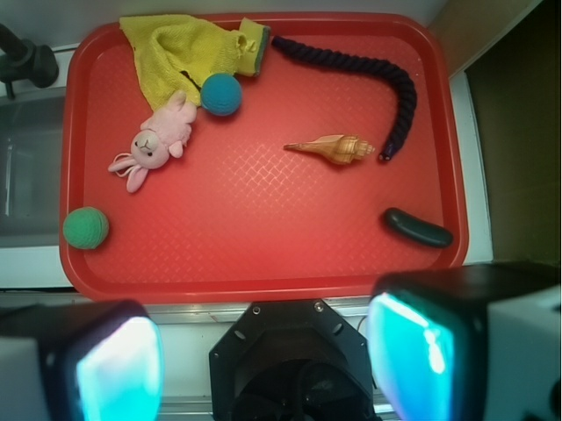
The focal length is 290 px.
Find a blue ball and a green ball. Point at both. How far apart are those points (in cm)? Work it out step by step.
Blue ball: at (221, 93), depth: about 26.7 cm
Green ball: at (86, 227), depth: about 25.6 cm
Offset in the image plane: about 17.4 cm
Depth offset = 26.7 - 25.6 = 1.1 cm
Total distance = sqrt(offset in the image plane^2 + depth offset^2) = sqrt(17.4^2 + 1.1^2) = 17.4 cm
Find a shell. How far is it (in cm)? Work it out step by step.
Location: (338, 149)
Opposite edges: (329, 135), (329, 160)
Apparent size = 160 - 135 = 25 px
True size: about 2.5 cm
Depth = focal length * true size / apparent size = 290 * 2.5 / 25 = 29.0 cm
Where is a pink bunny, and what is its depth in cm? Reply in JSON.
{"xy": [156, 145], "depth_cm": 26.7}
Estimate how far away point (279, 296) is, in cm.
26.7
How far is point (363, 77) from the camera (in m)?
0.306
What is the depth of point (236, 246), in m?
0.285
